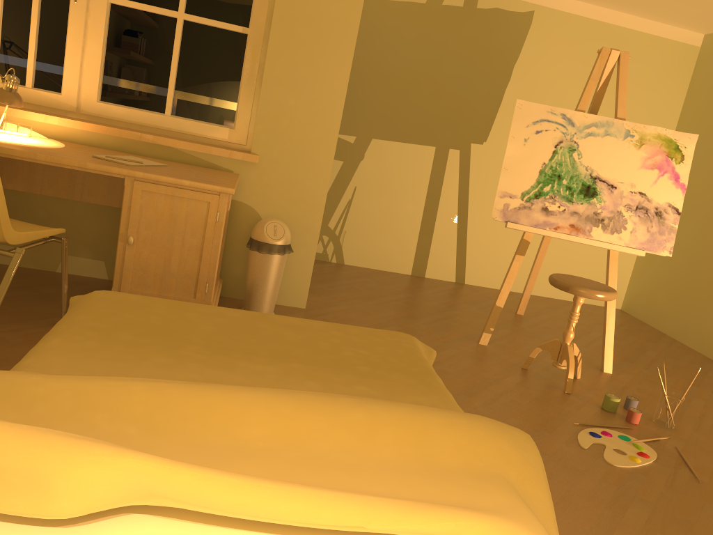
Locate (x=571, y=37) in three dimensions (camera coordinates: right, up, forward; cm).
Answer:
(171, 183, 493)

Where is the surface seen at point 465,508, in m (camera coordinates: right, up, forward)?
(0.20, -0.45, 1.15)

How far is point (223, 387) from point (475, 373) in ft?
6.87

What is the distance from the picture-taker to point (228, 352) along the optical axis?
66.5 inches

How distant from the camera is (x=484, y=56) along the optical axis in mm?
4862

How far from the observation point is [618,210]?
3573 millimetres

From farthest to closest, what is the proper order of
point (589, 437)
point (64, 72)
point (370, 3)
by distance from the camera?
point (370, 3) > point (64, 72) > point (589, 437)

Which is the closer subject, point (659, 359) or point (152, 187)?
point (152, 187)

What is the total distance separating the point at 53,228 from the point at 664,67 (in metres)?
4.82

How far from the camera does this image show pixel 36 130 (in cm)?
323

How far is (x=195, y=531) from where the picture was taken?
102 centimetres

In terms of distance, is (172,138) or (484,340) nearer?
(172,138)

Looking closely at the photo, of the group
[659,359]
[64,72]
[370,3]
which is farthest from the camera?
[370,3]

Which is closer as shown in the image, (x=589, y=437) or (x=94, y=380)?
(x=94, y=380)

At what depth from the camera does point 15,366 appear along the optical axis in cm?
143

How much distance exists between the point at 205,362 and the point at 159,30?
7.92ft

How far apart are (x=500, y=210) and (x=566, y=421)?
132 cm

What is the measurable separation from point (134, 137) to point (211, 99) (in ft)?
1.60

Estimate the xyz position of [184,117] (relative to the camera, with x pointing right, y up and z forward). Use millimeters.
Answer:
(-967, 842, 3463)

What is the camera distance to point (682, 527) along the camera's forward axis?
2.10m

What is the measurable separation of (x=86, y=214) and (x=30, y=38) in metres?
0.95

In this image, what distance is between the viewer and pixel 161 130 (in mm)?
3457

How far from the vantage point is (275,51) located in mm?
3307
